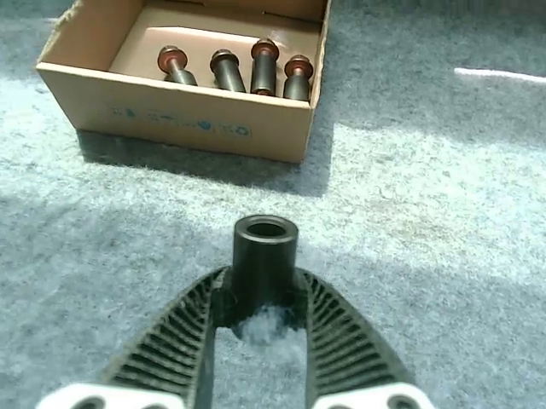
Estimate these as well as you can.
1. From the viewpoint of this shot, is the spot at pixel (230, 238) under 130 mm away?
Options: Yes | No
No
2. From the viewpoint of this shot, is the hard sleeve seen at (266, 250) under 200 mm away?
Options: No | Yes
Yes
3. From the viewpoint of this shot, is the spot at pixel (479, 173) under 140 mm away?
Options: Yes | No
No
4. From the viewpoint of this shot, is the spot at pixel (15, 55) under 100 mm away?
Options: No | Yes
No
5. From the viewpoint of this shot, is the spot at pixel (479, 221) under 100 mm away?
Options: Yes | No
No
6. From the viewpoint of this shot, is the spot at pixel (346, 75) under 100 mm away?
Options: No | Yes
No
